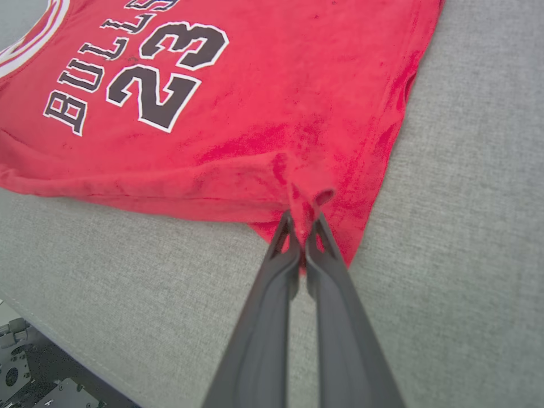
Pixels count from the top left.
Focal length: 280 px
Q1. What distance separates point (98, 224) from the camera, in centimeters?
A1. Point (98, 224) sits about 20.0 centimeters away.

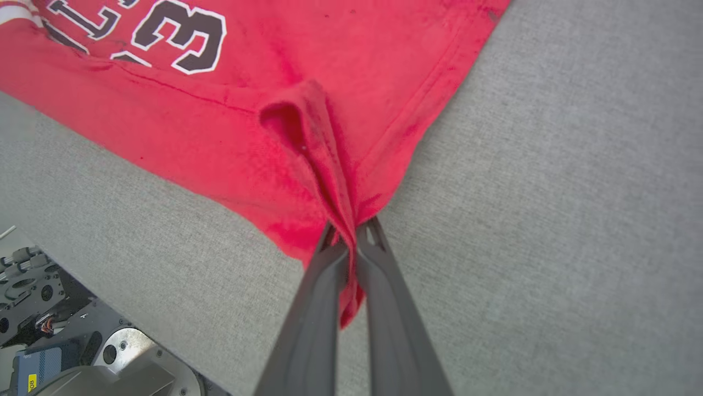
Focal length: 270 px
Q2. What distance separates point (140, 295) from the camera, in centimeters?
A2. Point (140, 295) sits about 18.1 centimeters away.

